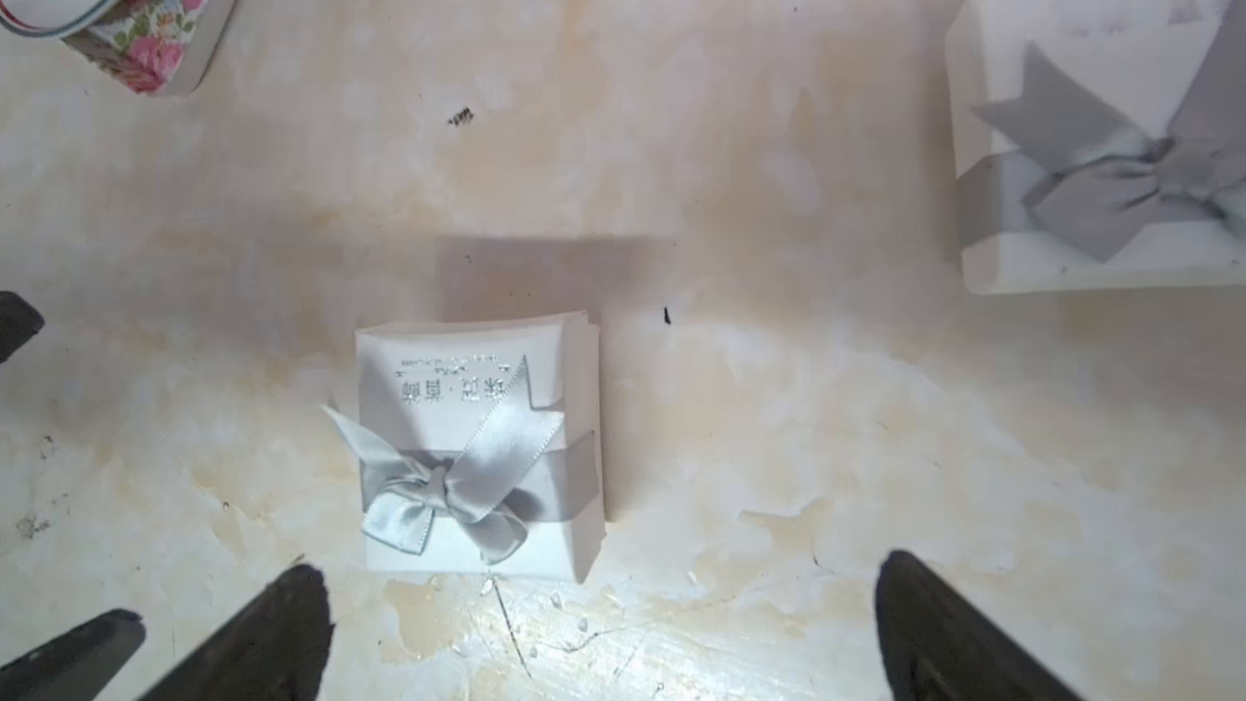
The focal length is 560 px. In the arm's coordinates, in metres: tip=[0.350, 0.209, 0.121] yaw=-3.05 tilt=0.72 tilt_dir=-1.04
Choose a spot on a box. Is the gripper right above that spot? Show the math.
Box: pixel (440, 376)
Going straight down, the gripper lands at: (713, 484)
Gap right in the image ~ -0.077 m
Gap up in the image ~ 0.034 m
Image right, in the arm's axes = (cos(yaw), sin(yaw)) = (cos(-3.05), sin(-3.05)) = (-0.996, -0.091)
Image up, in the arm's axes = (-sin(yaw), cos(yaw)) = (0.091, -0.996)
Move = gap right * image right + gap up * image up = -0.077 * (-0.996, -0.091) + 0.034 * (0.091, -0.996) = (0.080, -0.027) m
New position = tip + move = (0.350, 0.209) + (0.080, -0.027) = (0.430, 0.182) m
Distance to move = sqrt(0.080**2 + (-0.027)**2) = 0.084 m
Lined up (within 0.02 m)? 0.084 >= 0.02, so no
